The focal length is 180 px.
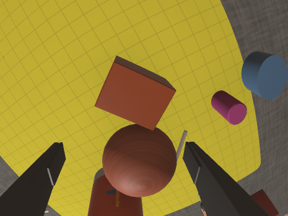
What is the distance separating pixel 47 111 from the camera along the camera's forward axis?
0.555 ft

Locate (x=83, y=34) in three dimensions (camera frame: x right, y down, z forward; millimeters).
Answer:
(-52, -65, 146)

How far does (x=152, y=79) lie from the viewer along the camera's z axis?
0.128m

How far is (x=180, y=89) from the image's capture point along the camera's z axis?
0.175 meters

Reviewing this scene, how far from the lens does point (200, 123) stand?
0.629 ft

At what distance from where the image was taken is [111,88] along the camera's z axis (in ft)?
0.416

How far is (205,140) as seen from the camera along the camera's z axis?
0.660 ft

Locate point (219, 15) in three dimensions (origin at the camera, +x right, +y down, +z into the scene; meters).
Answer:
(0.073, -0.087, 0.150)

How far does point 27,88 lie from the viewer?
0.516 feet

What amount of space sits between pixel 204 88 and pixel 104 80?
0.322ft

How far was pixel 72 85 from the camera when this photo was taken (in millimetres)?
162

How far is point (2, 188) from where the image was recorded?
0.209m

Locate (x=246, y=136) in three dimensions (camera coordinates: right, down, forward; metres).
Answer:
(0.130, 0.036, 0.207)
